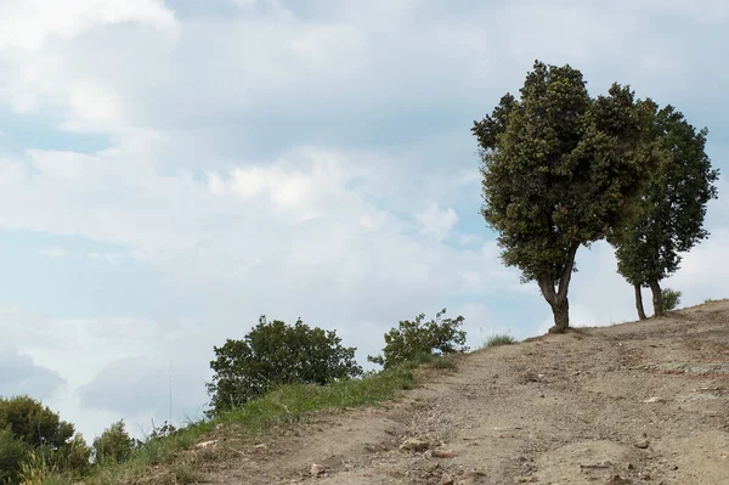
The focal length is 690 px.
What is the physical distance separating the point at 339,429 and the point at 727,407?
7631mm

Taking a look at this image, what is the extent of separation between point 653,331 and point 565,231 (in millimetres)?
7042

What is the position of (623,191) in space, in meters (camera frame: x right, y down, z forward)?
(10.62, -2.09, 28.33)

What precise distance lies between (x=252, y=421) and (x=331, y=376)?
927 inches

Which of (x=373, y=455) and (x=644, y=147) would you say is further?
(x=644, y=147)

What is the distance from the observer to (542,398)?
15.6 metres

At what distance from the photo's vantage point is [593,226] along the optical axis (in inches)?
1086

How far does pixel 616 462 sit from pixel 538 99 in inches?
848

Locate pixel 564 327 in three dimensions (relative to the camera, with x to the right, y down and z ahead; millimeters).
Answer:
(8500, 3617, 29422)

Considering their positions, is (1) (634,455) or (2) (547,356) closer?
(1) (634,455)

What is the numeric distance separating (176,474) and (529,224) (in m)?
21.6

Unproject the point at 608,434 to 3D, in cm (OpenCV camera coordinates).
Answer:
(421, 332, 1195)

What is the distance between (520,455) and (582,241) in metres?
19.4

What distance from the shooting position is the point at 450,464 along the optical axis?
954 cm

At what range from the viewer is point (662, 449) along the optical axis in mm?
10555

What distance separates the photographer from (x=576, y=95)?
28.2 m

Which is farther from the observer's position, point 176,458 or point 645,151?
point 645,151

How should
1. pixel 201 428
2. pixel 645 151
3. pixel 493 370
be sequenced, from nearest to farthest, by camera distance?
pixel 201 428 → pixel 493 370 → pixel 645 151

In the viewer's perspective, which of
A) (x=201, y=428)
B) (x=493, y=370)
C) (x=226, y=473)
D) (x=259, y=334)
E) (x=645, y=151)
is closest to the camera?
(x=226, y=473)

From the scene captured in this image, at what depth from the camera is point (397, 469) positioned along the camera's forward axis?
9.14 meters

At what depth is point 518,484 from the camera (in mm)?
8734

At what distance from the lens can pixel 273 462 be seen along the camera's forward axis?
31.4ft

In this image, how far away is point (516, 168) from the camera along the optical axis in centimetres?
2761
